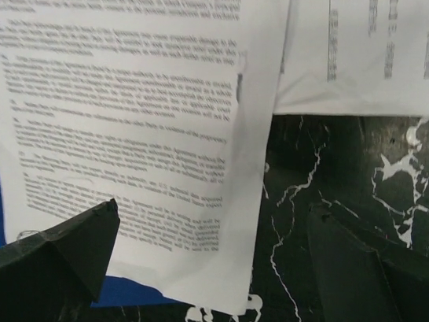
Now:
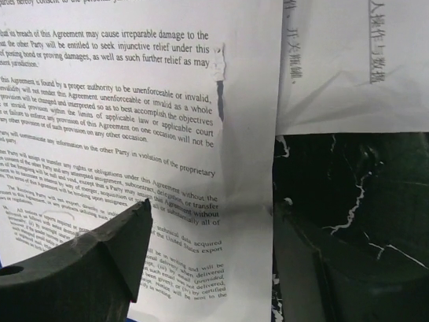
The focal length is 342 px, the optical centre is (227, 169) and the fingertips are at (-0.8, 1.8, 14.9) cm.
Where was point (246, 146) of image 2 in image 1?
[251, 121]
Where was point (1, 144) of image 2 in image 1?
[38, 117]
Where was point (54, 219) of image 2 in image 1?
[73, 185]
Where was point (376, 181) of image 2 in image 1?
[328, 151]
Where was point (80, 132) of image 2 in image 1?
[118, 108]
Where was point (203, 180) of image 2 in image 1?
[216, 146]
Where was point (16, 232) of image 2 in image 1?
[30, 199]
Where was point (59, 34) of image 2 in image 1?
[118, 32]
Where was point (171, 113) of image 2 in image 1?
[200, 95]
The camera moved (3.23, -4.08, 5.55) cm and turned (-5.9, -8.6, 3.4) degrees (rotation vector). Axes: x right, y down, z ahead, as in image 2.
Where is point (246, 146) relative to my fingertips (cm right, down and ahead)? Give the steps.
Match in image 1: (251, 121)
Lens distortion: small
Corrected for the turn = (251, 121) rotated by (5.9, 8.6, -3.4) degrees = (300, 80)
Parallax in y = 80 - 146 = -66 px
Pixels from centre = 80 - 169 = -89 px
Depth = (focal length * move down - pixels from centre * move ahead) / parallax = (342 * (-4.08) - (-89) * 5.55) / (-66) = (-1395.36 - (-493.95)) / (-66) = -901.41 / (-66) = 13.7 cm
Right of the camera = (x - centre x) * depth / focal length = (246 - 227) * 13.7 / 342 = 0.8 cm
Down from the camera = (y - centre y) * depth / focal length = (146 - 169) * 13.7 / 342 = -0.9 cm
Offset = (right, down, depth) - fingertips = (0.8, -0.9, 13.7) - (-0.8, 1.8, 14.9) = (1.6, -2.7, -1.2) cm
Would the fingertips close on that exact spot? no
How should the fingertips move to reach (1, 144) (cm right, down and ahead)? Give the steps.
Match in image 1: (38, 117)
Lens distortion: small
Corrected for the turn = (38, 117) rotated by (5.9, 8.6, -3.4) degrees = (94, 94)
Parallax in x = 94 - 1 = 93 px
Pixels from centre = 94 - 227 = -133 px
Depth = (focal length * move right - pixels from centre * move ahead) / parallax = (342 * 3.23 - (-133) * 5.55) / 93 = (1104.66 - (-738.15)) / 93 = 1842.81 / 93 = 19.8 cm
Right of the camera: about -13.3 cm
Down from the camera: about -1.5 cm
Offset = (right, down, depth) - fingertips = (-13.3, -1.5, 19.8) - (-0.8, 1.8, 14.9) = (-12.5, -3.3, 4.9) cm
Would the fingertips close on that exact spot? no
